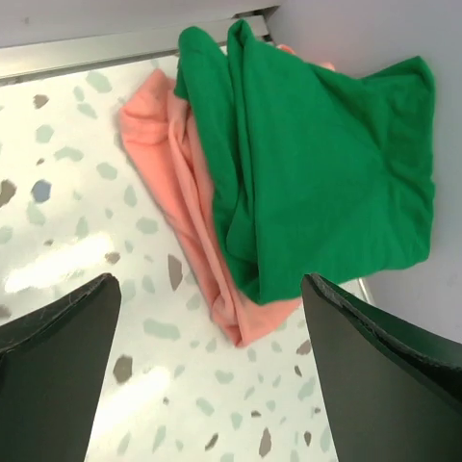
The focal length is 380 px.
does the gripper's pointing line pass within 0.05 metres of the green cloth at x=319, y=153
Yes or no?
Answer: no
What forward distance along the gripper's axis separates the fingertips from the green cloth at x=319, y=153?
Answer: 165 millimetres more.
